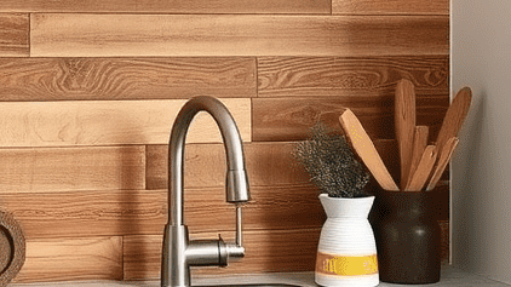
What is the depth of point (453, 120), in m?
2.635
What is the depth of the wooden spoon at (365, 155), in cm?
259.8
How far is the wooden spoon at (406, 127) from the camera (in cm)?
269.9
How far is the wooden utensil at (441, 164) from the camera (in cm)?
260.9
